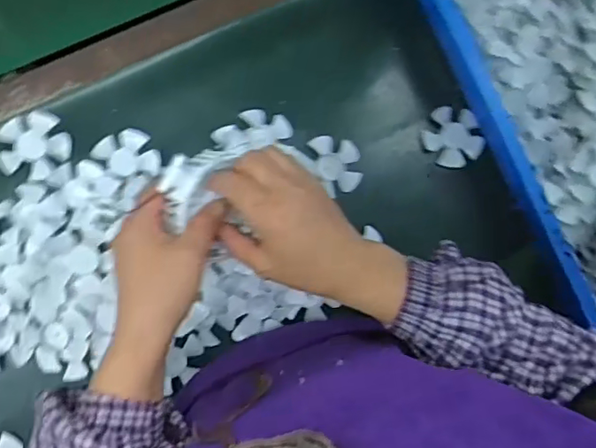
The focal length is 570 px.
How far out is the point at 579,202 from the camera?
0.653 m

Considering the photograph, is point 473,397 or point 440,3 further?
point 440,3

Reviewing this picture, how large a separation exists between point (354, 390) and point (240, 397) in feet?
0.312

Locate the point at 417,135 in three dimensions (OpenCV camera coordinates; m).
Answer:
(0.150, -0.110, 0.710)

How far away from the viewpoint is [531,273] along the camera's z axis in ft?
2.369

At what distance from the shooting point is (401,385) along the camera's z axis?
35.6 cm

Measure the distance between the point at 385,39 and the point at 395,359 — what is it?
435mm

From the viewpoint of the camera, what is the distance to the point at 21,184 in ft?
2.086

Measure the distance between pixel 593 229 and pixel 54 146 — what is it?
0.633 meters

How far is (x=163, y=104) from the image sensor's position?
65.3 cm

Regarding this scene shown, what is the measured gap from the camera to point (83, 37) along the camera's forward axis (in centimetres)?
66.7

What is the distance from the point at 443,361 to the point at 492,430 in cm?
11.3

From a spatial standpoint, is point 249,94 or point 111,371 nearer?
point 111,371

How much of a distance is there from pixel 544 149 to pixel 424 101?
0.156m

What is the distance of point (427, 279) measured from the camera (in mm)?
431

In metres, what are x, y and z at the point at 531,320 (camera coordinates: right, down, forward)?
(0.177, 0.073, 0.429)

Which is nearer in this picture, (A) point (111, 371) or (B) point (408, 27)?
(A) point (111, 371)

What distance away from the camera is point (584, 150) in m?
0.656

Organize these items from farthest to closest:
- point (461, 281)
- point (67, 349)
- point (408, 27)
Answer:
point (408, 27), point (67, 349), point (461, 281)

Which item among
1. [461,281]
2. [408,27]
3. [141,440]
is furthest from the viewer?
[408,27]

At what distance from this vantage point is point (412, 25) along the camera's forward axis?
682mm

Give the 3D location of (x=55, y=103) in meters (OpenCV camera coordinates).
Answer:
(-0.274, -0.136, 0.639)

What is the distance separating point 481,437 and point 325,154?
0.441 meters
